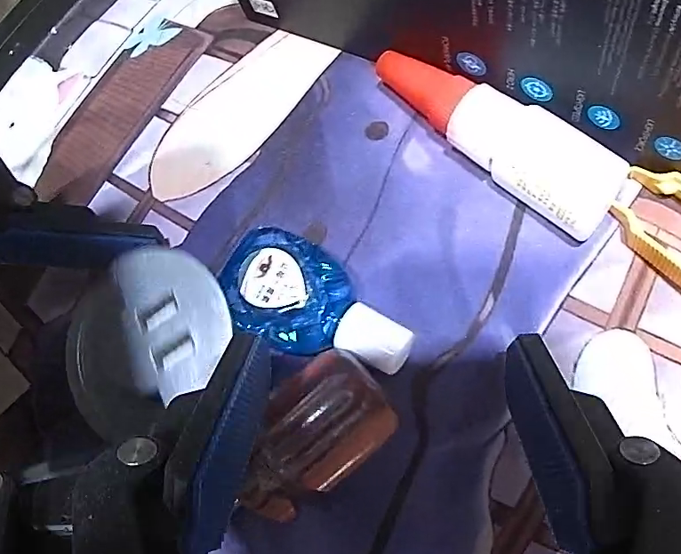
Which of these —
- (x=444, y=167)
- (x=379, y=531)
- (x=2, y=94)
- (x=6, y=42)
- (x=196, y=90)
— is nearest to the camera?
(x=379, y=531)

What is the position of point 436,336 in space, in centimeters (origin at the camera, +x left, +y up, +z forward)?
(-2.6, -1.6, 14.7)

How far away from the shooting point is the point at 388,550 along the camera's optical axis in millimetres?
132

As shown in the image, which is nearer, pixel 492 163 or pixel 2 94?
pixel 492 163

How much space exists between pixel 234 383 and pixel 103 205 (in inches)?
4.58

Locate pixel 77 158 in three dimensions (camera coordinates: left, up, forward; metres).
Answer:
(0.108, 0.045, 0.200)

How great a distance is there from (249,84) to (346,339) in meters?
0.106

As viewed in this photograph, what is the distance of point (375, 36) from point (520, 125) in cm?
5.9

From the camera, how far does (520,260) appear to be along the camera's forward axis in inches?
5.82

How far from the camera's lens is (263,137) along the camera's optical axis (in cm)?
18.0

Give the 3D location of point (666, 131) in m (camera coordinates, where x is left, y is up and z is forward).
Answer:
(-0.087, 0.037, 0.124)

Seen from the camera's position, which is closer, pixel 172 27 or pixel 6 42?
pixel 172 27

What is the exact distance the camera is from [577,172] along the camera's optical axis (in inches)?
5.18

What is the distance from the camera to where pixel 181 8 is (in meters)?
0.215

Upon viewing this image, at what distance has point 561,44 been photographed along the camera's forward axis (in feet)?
0.395

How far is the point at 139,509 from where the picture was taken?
0.244ft

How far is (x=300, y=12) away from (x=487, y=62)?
72 mm

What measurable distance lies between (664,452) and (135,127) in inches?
7.87

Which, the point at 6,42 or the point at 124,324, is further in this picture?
the point at 6,42

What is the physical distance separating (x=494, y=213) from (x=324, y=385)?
0.232ft

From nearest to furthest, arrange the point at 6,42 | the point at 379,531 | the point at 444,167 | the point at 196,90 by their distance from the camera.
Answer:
the point at 379,531 → the point at 444,167 → the point at 196,90 → the point at 6,42

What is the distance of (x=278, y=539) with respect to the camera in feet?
0.456

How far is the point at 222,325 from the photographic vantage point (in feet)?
0.485
